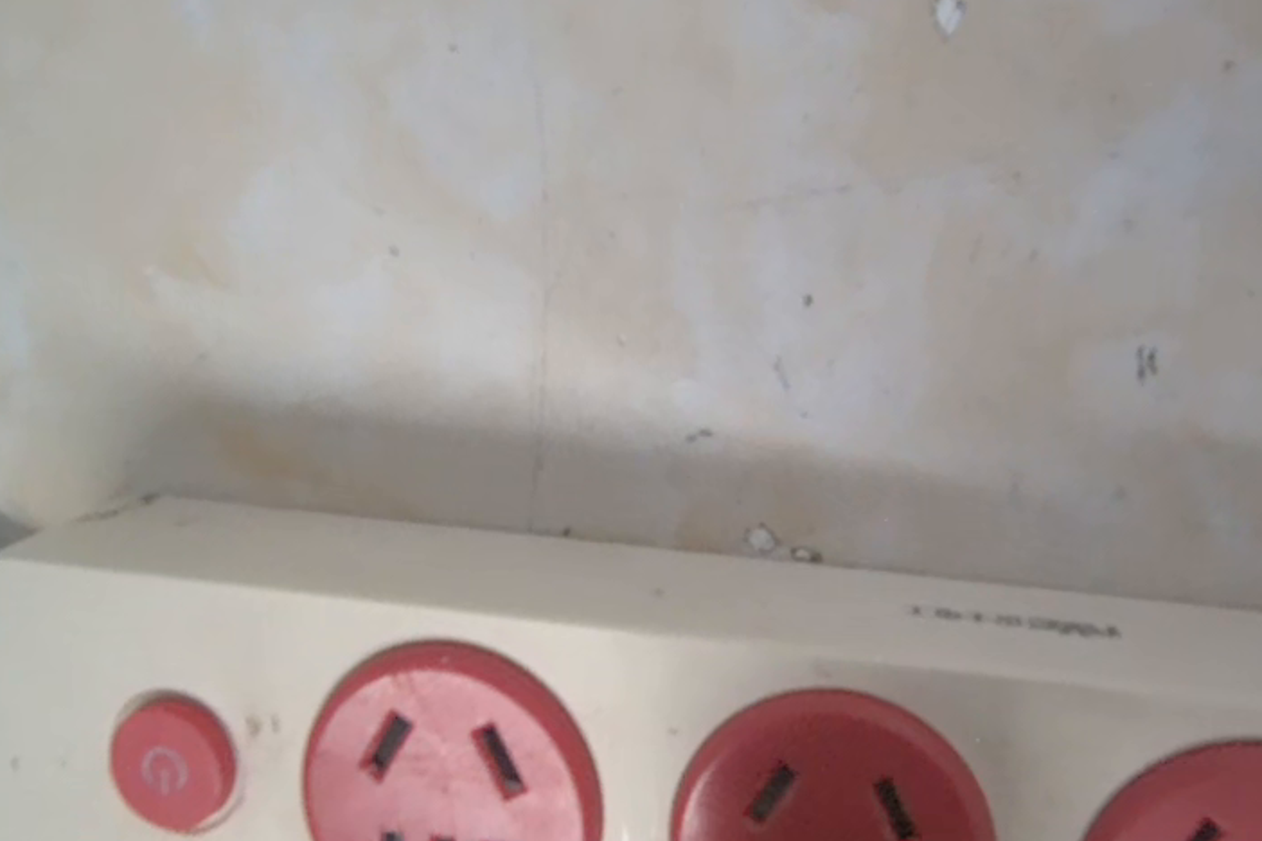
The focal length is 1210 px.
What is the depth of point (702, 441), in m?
0.157
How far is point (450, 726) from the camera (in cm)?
13.6
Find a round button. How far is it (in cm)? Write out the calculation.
Position in the image: (175, 766)
Opposite edges: (173, 694), (173, 831)
Apparent size = 831 - 694 = 137 px
Real size ≈ 1.6 cm
Distance = focal length * real size / apparent size = 1210 * 1.6 / 137 = 14.1 cm
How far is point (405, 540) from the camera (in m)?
0.157
